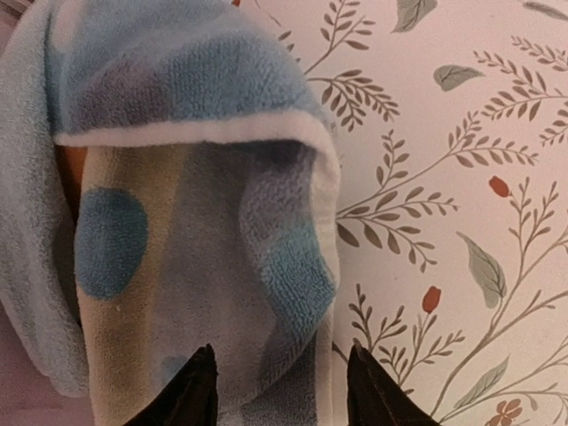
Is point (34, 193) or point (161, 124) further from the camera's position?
point (34, 193)

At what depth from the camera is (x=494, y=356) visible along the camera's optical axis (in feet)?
0.29

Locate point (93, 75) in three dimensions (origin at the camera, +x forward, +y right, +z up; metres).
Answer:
(0.088, -0.068, 0.048)

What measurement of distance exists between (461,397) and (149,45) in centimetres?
17.2

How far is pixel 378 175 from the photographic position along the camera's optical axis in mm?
108

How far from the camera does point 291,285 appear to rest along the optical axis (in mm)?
86

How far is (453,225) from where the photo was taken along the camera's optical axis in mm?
99

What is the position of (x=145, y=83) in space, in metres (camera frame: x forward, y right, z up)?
(0.080, -0.041, 0.038)

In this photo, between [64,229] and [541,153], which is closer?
[541,153]

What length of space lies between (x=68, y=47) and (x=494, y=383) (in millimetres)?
231

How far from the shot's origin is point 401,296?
4.00 inches

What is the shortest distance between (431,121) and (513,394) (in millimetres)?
119

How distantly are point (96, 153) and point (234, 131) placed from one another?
6.6 centimetres

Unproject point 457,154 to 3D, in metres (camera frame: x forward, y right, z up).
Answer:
(0.100, 0.067, 0.020)

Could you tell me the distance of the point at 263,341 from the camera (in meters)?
0.10

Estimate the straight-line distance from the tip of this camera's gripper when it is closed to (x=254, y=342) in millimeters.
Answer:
16

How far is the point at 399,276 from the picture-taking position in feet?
0.34

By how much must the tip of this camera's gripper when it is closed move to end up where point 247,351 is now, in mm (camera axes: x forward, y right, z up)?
(13, -13, -2)

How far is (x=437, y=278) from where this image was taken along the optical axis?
0.324ft

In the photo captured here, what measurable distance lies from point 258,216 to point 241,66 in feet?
0.13

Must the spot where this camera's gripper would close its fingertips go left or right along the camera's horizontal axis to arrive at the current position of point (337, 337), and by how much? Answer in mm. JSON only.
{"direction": "right", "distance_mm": 21}

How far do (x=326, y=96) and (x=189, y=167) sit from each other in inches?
2.49

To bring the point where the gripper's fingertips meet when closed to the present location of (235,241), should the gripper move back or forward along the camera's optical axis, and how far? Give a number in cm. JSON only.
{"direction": "forward", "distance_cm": 2.3}

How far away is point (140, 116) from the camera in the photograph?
83 millimetres

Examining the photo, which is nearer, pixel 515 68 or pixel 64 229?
pixel 515 68
